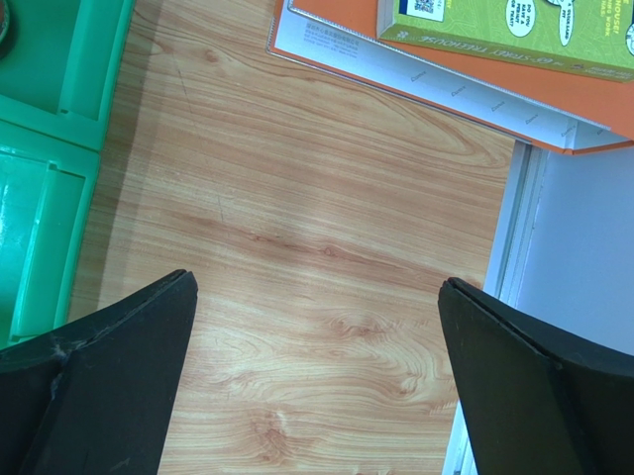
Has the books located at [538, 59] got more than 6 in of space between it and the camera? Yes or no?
yes
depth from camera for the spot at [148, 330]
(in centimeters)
About 10.9 cm from the camera.
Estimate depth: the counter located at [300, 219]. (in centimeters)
Maybe 31.5 cm.
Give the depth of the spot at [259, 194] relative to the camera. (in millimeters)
Close to 305 mm.
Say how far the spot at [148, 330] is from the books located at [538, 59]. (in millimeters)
Around 287 mm, point to point.
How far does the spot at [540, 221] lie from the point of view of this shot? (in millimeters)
Around 422 mm.
